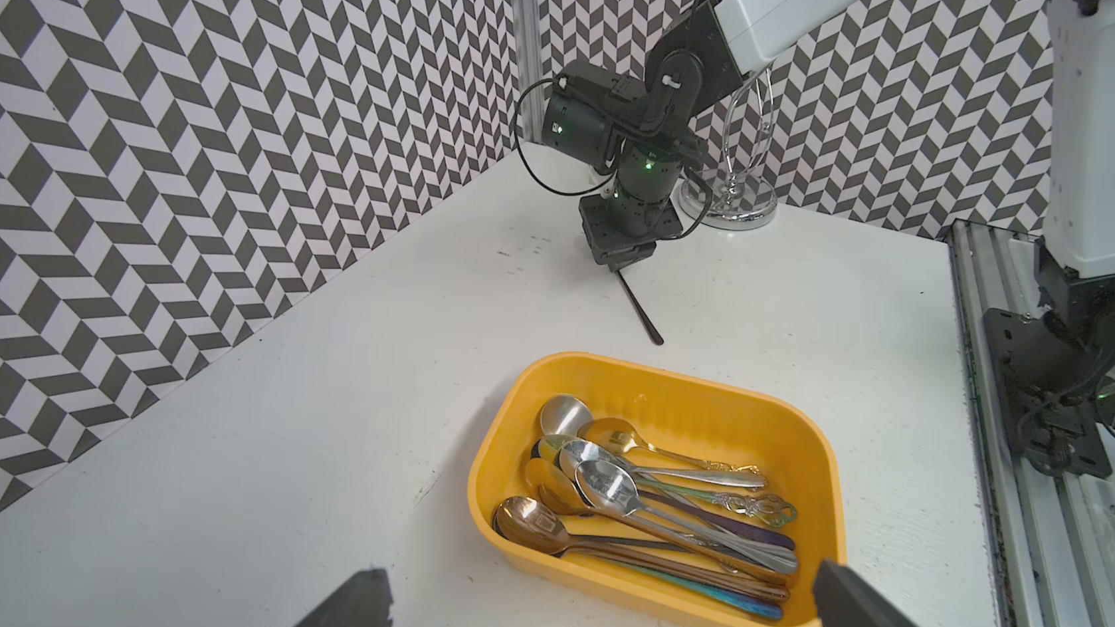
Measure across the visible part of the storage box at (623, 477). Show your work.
Real size ≈ 24.1 cm
Edges: (487, 432), (844, 550)
Size in pixels = √((844 - 487)² + (550 - 432)²) = 376 px
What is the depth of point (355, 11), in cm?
51.2
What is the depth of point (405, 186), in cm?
64.2
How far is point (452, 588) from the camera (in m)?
0.31
